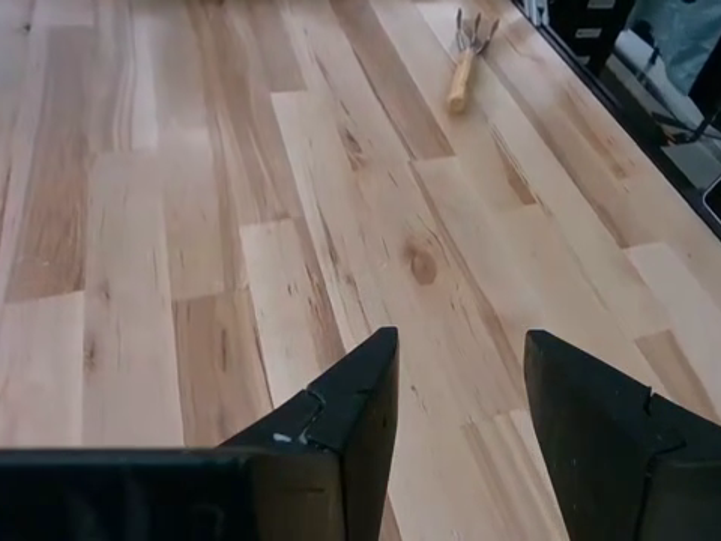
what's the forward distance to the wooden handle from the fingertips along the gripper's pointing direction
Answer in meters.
Approx. 0.398 m.
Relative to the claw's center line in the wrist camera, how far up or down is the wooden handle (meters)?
Estimate: 0.077 m up.
